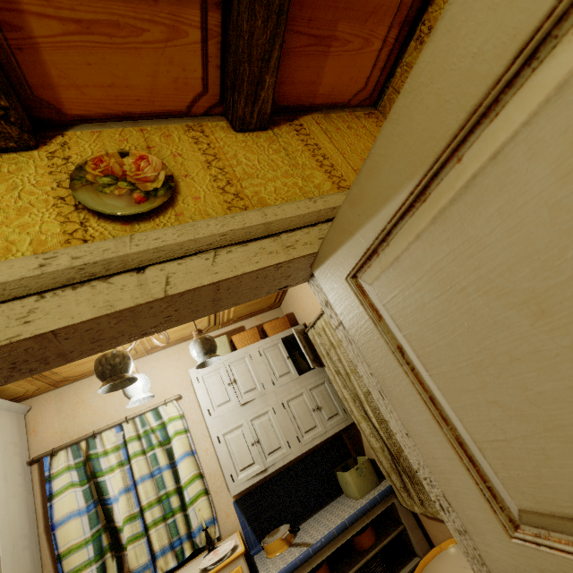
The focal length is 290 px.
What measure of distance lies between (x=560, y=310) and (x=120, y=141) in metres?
1.31

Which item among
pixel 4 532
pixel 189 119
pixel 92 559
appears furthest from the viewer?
pixel 92 559

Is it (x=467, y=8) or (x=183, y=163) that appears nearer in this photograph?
(x=467, y=8)

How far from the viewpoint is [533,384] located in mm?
484

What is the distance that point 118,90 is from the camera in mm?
1016

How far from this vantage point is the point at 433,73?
0.48m

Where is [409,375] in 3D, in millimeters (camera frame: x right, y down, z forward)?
(323, 234, 752)

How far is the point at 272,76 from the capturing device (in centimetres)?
109

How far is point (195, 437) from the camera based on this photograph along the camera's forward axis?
9.48 ft

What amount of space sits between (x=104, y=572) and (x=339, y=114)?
365cm

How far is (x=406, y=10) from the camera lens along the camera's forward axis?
1239mm

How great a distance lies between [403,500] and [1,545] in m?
2.91

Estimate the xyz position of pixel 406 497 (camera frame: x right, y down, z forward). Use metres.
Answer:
(0.98, 1.72, 2.34)

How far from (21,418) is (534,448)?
3635 millimetres

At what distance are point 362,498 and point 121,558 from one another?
202cm

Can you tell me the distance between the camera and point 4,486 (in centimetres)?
212

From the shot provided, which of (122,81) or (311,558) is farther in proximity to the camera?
(311,558)

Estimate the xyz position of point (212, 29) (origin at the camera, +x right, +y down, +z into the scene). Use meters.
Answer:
(-0.26, -0.89, 0.99)

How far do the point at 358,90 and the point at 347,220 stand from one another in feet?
3.64

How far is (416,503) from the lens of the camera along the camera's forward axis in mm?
2223

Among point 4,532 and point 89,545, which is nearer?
point 4,532

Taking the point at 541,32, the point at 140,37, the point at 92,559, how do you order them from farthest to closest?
1. the point at 92,559
2. the point at 140,37
3. the point at 541,32

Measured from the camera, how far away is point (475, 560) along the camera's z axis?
0.78 metres
